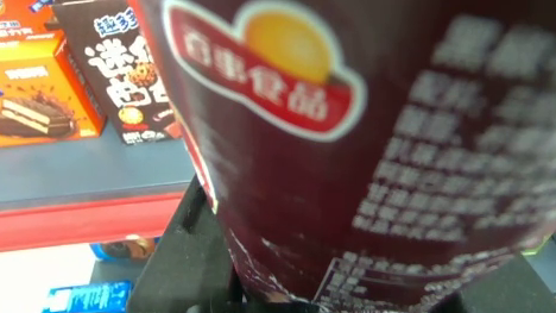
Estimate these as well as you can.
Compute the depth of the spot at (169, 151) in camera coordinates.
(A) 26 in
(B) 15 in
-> B
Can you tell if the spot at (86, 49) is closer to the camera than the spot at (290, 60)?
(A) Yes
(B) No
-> B
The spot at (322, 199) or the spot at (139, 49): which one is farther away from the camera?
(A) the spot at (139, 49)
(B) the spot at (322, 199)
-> A
